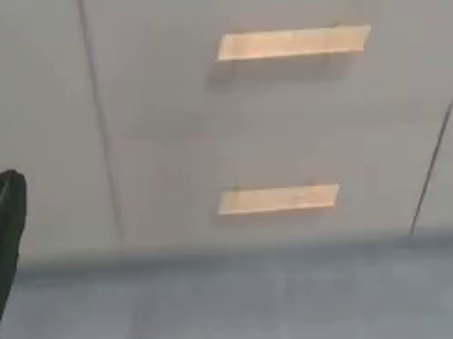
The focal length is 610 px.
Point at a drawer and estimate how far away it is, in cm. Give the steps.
Pixel: (366, 157)
Edge pixels: (119, 197), (424, 174)
Size in pixels = sqrt((424 - 119)^2 + (197 - 174)^2) = 306 px
Actual size ≈ 41.5 cm
Depth = focal length * actual size / size in pixels = 610 * 41.5 / 306 = 82.7 cm
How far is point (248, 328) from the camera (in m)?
0.877
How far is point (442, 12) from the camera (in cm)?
66.0
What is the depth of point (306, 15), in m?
0.642
